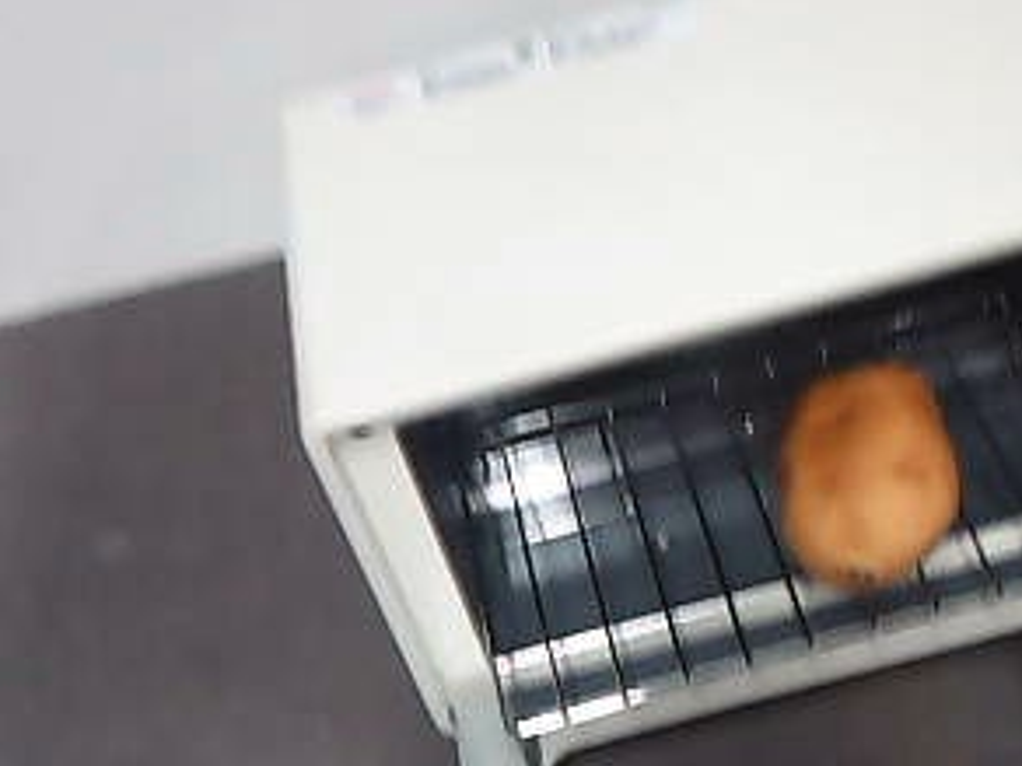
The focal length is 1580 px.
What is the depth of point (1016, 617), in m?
0.610
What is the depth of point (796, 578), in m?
0.635
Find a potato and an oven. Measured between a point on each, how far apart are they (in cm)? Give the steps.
Potato: at (869, 473), depth ≈ 53.5 cm
Oven: at (838, 106), depth ≈ 55.6 cm
Offset in the image plane ≈ 13.0 cm
Depth offset = 55.6 − 53.5 = 2.1 cm
Total distance = √(offset in the image plane² + depth offset²) = √(13.0² + 2.1²) = 13.2 cm
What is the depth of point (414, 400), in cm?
50.3
